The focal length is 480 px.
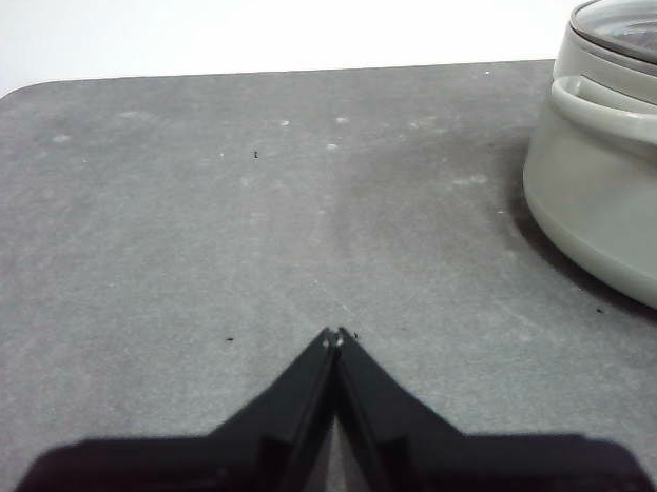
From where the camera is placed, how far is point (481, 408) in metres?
0.23

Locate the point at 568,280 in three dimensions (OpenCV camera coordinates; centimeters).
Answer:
(15.5, 2.2, 30.8)

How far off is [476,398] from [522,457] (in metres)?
0.20

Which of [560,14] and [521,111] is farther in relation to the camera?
[560,14]

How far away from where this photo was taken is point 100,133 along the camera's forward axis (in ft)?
1.71

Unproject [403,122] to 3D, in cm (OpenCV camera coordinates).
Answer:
(8.3, -13.7, 53.0)

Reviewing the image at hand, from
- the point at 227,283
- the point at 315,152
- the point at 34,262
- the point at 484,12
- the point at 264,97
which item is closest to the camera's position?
the point at 227,283

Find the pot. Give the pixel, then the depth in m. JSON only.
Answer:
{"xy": [606, 195], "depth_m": 0.255}

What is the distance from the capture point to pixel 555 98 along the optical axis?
0.24m

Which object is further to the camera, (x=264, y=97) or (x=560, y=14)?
(x=560, y=14)

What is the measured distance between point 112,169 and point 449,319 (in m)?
0.34

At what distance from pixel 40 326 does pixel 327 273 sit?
6.90 inches

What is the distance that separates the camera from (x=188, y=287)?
0.31m

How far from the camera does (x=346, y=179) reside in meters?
0.43

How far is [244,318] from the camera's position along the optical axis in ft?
0.94

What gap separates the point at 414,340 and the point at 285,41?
0.55 meters

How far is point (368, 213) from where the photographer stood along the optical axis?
380mm

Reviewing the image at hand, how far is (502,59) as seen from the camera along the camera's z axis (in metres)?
0.72
